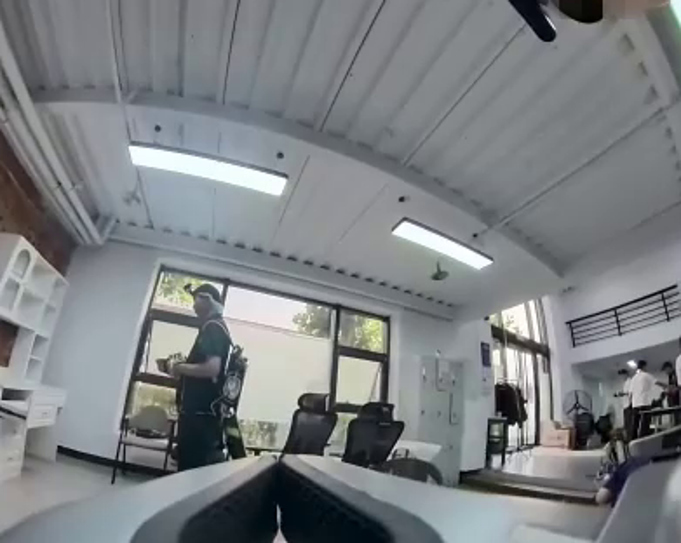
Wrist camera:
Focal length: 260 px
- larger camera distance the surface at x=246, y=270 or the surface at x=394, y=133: surface at x=246, y=270
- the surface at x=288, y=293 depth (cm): 384
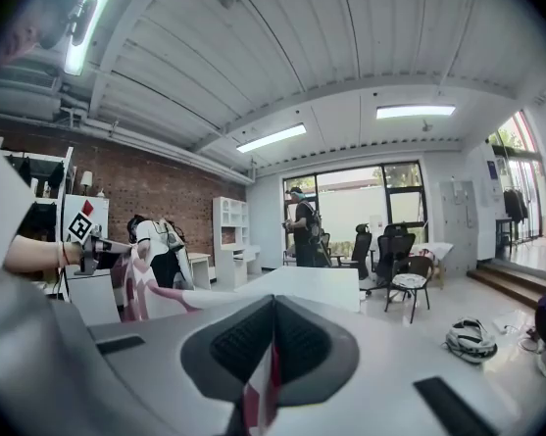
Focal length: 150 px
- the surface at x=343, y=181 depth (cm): 354
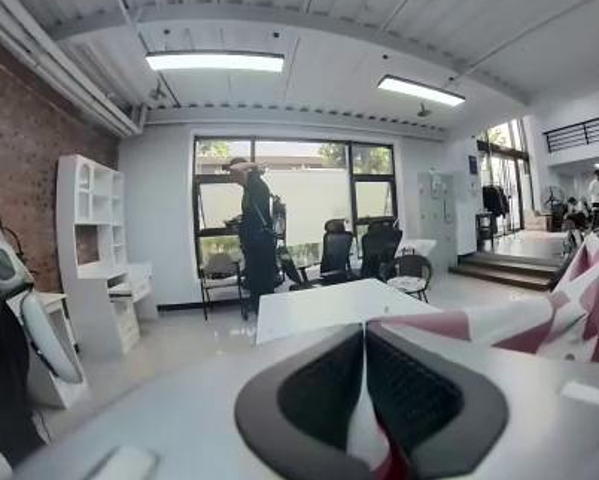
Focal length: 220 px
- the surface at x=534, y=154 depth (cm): 376
